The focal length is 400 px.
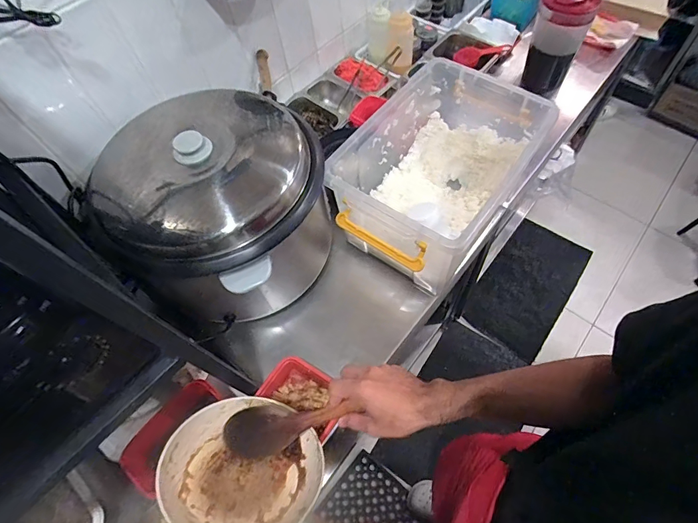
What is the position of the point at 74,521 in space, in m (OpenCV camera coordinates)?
(-0.411, 0.393, 0.641)

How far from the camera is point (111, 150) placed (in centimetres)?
71.2

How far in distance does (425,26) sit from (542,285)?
118.0 cm

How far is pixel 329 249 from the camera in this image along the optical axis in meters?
0.880

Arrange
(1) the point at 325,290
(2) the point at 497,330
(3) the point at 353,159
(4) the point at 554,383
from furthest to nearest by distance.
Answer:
(2) the point at 497,330, (1) the point at 325,290, (3) the point at 353,159, (4) the point at 554,383

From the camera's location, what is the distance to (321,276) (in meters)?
0.883

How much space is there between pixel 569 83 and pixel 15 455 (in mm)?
1430

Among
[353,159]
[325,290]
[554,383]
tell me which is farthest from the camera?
[325,290]

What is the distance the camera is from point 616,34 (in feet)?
3.471

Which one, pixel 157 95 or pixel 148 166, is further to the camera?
pixel 157 95

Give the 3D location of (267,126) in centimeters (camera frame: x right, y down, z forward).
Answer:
(-15.7, -26.8, 81.0)

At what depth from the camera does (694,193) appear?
1855 mm

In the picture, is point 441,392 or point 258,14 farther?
point 258,14

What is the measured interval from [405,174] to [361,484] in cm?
107.6

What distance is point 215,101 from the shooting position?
713mm

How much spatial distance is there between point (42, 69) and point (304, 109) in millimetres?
535

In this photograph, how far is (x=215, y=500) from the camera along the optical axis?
1.743ft

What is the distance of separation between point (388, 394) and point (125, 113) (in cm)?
70.2

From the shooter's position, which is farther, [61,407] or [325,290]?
[325,290]

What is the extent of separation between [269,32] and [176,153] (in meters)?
0.497

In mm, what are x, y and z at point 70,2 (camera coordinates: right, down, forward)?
(-396, -372, 612)

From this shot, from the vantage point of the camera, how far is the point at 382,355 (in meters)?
0.894

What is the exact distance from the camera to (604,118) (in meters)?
2.044
